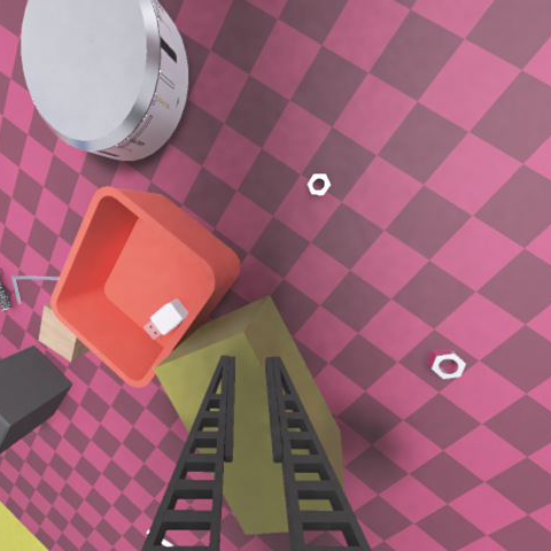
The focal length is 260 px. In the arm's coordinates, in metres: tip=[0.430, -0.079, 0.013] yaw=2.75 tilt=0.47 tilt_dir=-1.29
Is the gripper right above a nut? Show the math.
Nut: pixel (313, 179)
Spot straight below the gripper: (279, 304)
Gap right in the picture ≈ 0.015 m
Gap up in the picture ≈ 0.071 m
Picture right, in the arm's axes = (cos(yaw), sin(yaw)) = (cos(2.75), sin(2.75)) = (-0.924, 0.382)
Picture up, in the arm's axes = (-sin(yaw), cos(yaw)) = (-0.382, -0.924)
Move = gap right × picture right + gap up × picture up = 0.015 × (-0.924, 0.382) + 0.071 × (-0.382, -0.924) = (-0.041, -0.060) m
Target = tip + move = (0.430, -0.079) + (-0.041, -0.060) = (0.389, -0.139) m
Distance to move = √((-0.041)² + (-0.060)²) = 0.073 m
Lined up (within 0.02 m)? 0.073 ≥ 0.02, so no
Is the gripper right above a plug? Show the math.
Plug: pixel (165, 319)
Spot straight below the gripper: (279, 304)
Gap right in the picture ≈ -0.072 m
Gap up in the picture ≈ -0.016 m
Picture right, in the arm's axes = (cos(yaw), sin(yaw)) = (cos(2.75), sin(2.75)) = (-0.924, 0.382)
Picture up, in the arm's axes = (-sin(yaw), cos(yaw)) = (-0.382, -0.924)
Move = gap right × picture right + gap up × picture up = -0.072 × (-0.924, 0.382) + (-0.016) × (-0.382, -0.924) = (0.073, -0.013) m
Target = tip + move = (0.430, -0.079) + (0.073, -0.013) = (0.503, -0.092) m
Distance to move = √(0.073² + (-0.013)²) = 0.074 m
Lined up (within 0.02 m)? 0.074 ≥ 0.02, so no
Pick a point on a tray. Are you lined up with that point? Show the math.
Tray: pixel (139, 279)
Spot straight below the gripper: (279, 304)
Gap right in the picture ≈ -0.099 m
Gap up in the picture ≈ 0.008 m
Picture right, in the arm's axes = (cos(yaw), sin(yaw)) = (cos(2.75), sin(2.75)) = (-0.924, 0.382)
Picture up, in the arm's axes = (-sin(yaw), cos(yaw)) = (-0.382, -0.924)
Move = gap right × picture right + gap up × picture up = -0.099 × (-0.924, 0.382) + 0.008 × (-0.382, -0.924) = (0.088, -0.045) m
Target = tip + move = (0.430, -0.079) + (0.088, -0.045) = (0.518, -0.124) m
Distance to move = √(0.088² + (-0.045)²) = 0.099 m
Lined up (within 0.02 m)? 0.099 ≥ 0.02, so no
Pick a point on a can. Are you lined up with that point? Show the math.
Can: pixel (106, 74)
Spot straight below the gripper: (279, 304)
Gap right in the picture ≈ -0.083 m
Gap up in the picture ≈ 0.117 m
Picture right, in the arm's axes = (cos(yaw), sin(yaw)) = (cos(2.75), sin(2.75)) = (-0.924, 0.382)
Picture up, in the arm's axes = (-sin(yaw), cos(yaw)) = (-0.382, -0.924)
Move = gap right × picture right + gap up × picture up = -0.083 × (-0.924, 0.382) + 0.117 × (-0.382, -0.924) = (0.032, -0.140) m
Target = tip + move = (0.430, -0.079) + (0.032, -0.140) = (0.462, -0.219) m
Distance to move = √(0.032² + (-0.140)²) = 0.144 m
Lined up (within 0.02 m)? 0.144 ≥ 0.02, so no
